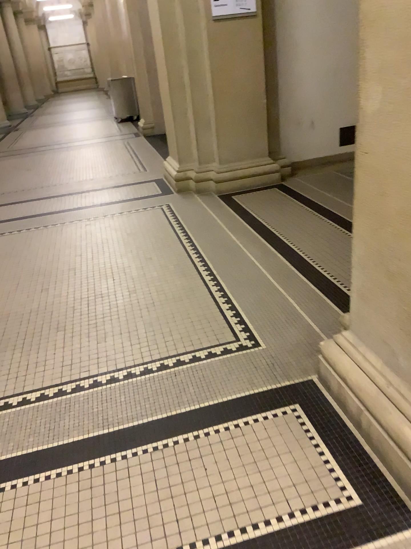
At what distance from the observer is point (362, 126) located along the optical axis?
54.1 inches

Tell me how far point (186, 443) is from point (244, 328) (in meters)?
0.82

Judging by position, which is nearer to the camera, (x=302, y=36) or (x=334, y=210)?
(x=334, y=210)

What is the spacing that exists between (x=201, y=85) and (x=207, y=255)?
210 centimetres

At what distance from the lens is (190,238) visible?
12.1 ft

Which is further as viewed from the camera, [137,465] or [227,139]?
[227,139]

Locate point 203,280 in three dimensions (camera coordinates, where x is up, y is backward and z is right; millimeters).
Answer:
(-81, -2973, -8)

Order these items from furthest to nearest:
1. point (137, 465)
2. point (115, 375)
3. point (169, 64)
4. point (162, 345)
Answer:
point (169, 64) > point (162, 345) > point (115, 375) > point (137, 465)

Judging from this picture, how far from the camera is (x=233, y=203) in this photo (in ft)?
14.4

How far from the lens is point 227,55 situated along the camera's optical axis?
4316mm

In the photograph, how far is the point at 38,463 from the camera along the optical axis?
1720 millimetres

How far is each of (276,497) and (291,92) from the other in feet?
14.1

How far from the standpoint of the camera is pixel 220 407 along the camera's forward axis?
1891mm

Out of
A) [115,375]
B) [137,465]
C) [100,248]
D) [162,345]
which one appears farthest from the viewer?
[100,248]

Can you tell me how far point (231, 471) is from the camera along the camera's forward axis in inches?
62.8

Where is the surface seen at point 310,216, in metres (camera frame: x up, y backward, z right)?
(0.43, -3.82, 0.88)

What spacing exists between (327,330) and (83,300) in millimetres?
1519

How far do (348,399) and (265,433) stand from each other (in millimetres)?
340

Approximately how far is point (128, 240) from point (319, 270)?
167 centimetres

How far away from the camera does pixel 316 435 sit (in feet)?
5.57

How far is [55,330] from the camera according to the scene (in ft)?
8.55

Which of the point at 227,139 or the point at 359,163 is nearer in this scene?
the point at 359,163

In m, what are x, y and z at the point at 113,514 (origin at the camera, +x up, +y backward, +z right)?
(-0.80, -1.50, -0.30)
